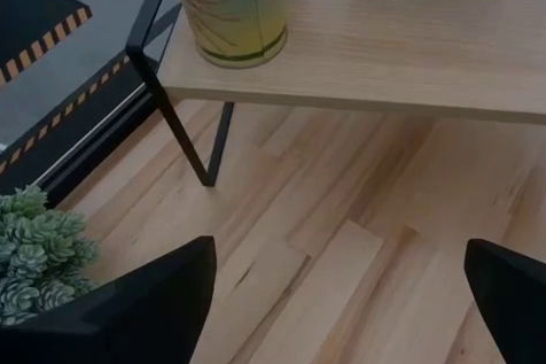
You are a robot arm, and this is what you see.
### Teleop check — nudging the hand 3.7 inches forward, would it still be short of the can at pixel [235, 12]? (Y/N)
Y.

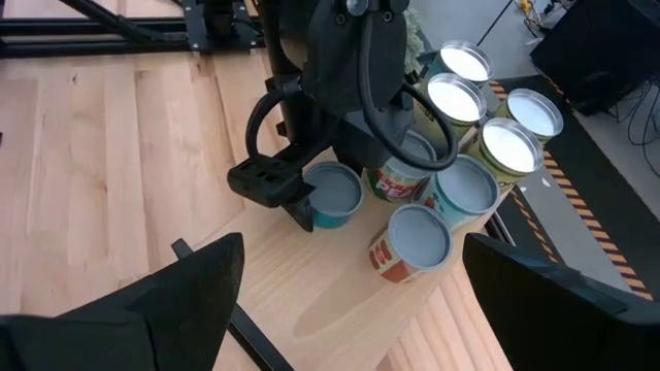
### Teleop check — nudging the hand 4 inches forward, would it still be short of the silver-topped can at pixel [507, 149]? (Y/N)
Y.

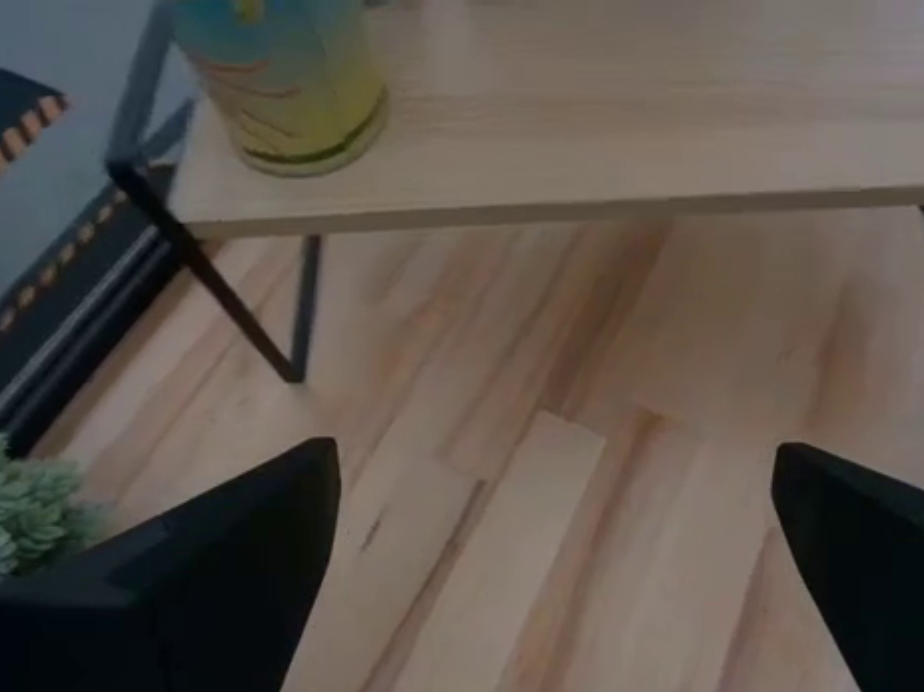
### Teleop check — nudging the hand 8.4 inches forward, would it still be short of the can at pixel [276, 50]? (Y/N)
N.

